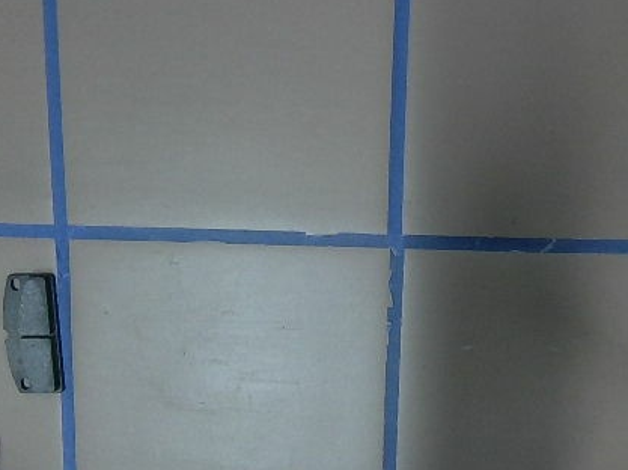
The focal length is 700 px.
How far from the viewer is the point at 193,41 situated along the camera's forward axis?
0.485m

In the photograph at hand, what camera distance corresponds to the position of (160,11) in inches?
19.09

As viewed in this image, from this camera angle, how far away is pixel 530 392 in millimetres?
484

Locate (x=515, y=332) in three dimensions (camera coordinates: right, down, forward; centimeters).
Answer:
(14.1, 6.8, 48.1)

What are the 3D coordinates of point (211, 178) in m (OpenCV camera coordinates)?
(-0.072, -0.039, 0.493)

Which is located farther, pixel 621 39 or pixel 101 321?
pixel 101 321

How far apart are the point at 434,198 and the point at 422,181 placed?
1.4cm

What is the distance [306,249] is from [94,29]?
0.210m

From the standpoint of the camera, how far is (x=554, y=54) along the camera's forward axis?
0.459 m

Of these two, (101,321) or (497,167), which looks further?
(101,321)

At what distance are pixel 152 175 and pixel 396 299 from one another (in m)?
0.193

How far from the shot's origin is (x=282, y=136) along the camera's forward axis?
48.5cm

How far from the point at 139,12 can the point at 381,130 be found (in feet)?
0.601

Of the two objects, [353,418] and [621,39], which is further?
[353,418]

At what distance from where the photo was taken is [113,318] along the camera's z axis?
513 mm

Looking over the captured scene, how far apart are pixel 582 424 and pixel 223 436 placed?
0.848 feet

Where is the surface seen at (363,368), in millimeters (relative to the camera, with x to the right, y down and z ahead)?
(36, 96, 496)

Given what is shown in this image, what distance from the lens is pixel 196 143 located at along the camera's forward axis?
0.492m

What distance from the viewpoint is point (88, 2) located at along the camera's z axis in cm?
49.0

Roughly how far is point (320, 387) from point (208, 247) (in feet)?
0.423

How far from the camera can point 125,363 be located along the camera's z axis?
1.690ft
